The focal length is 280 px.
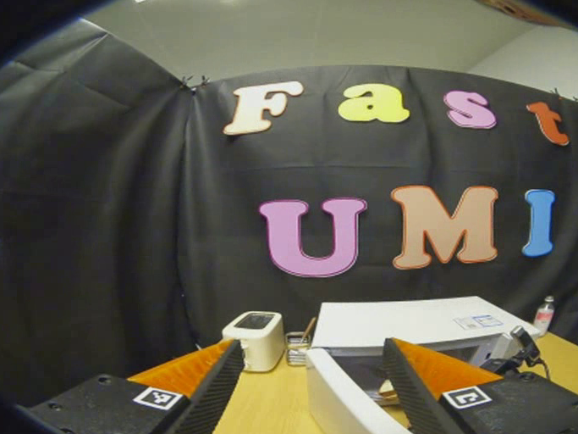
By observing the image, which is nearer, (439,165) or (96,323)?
(96,323)

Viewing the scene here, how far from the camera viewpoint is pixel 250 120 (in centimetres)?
79.3

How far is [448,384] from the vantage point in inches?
2.85

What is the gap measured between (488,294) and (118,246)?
3.646ft

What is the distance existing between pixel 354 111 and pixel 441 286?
0.652m

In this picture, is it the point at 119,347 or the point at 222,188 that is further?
the point at 222,188

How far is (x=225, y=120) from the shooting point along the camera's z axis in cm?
80.1

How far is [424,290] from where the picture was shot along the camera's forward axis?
2.360ft

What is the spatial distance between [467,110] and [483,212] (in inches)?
14.97

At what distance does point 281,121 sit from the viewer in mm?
781

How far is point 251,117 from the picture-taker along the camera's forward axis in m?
0.793

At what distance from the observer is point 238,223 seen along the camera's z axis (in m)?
0.791

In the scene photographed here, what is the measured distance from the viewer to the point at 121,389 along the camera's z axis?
62mm

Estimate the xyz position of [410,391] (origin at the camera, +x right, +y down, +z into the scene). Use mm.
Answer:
(48, 79, 79)

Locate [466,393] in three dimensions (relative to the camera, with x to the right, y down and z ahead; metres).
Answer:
(0.057, 0.064, 0.055)

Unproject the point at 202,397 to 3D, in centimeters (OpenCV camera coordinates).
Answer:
(-3.5, 7.4, 7.5)

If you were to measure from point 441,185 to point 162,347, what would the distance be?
3.373ft

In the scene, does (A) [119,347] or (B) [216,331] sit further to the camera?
(B) [216,331]

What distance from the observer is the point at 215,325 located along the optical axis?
792 mm

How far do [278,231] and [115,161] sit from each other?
1.706 feet

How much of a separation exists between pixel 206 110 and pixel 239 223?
17.67 inches
